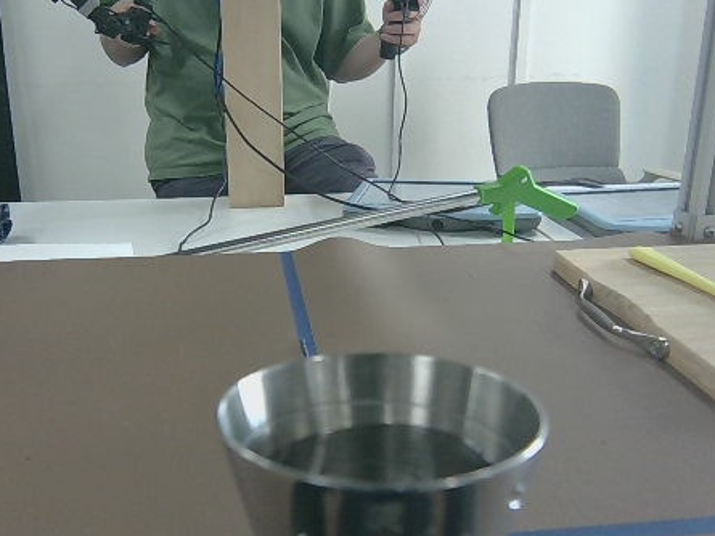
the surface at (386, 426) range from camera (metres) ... 0.24
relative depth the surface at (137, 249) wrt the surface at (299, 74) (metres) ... -0.56
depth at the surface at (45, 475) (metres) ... 0.34
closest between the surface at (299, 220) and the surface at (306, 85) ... surface at (299, 220)
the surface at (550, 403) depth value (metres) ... 0.41
